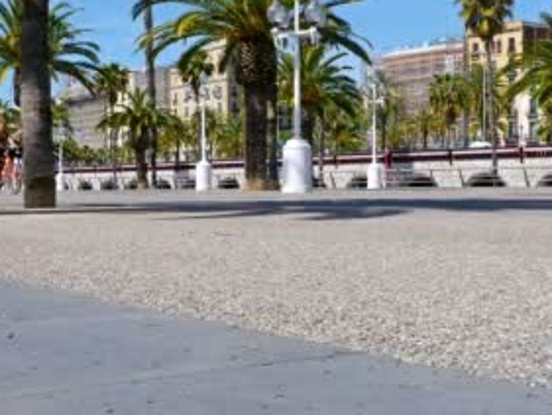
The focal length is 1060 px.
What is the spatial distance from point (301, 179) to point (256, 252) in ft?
56.2

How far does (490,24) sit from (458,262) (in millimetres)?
57924

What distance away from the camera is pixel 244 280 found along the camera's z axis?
6.54 m

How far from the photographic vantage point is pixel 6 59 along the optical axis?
141ft

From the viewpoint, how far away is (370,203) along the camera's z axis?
17.6 meters

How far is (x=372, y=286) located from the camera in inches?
244

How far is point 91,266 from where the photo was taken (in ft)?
24.3

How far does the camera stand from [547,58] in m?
38.2

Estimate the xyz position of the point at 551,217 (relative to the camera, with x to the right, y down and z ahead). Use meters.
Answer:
(3.33, 0.12, 12.72)

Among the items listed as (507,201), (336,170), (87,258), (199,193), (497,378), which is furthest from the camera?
(336,170)

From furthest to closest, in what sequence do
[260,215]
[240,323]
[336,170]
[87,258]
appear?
[336,170] > [260,215] > [87,258] > [240,323]

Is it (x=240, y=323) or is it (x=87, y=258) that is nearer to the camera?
(x=240, y=323)

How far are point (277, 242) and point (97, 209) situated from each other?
8049mm

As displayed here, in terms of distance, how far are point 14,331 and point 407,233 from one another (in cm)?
657

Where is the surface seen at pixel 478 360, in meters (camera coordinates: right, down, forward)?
(0.74, 0.56, 3.84)

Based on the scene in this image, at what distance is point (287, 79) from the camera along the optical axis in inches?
2343

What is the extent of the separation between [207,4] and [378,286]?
86.8 ft

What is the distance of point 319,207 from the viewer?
16.2 metres

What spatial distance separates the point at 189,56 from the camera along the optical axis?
34.2 meters

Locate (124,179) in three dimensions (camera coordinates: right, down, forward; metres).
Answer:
(-11.00, -2.01, 77.19)

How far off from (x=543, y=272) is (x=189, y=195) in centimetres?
1853

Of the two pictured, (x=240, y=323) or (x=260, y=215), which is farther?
(x=260, y=215)

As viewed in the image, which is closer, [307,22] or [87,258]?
[87,258]
